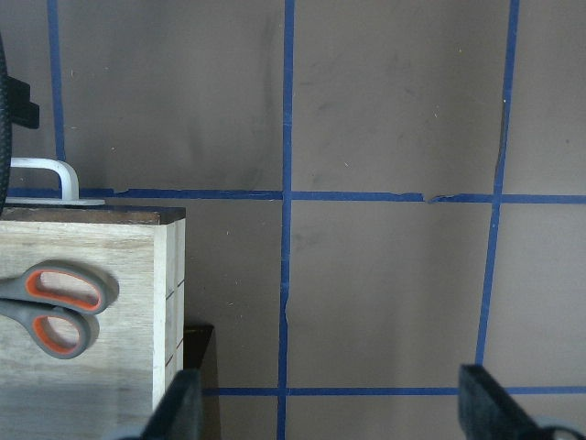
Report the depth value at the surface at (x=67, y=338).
About 36.5cm

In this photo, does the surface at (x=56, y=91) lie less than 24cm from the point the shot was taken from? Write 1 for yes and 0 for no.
0

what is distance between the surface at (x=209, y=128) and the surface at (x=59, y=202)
About 18.9cm

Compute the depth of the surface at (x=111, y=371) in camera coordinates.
About 37.0cm

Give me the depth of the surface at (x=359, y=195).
About 47.8cm

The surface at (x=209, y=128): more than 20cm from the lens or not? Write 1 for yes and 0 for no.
1

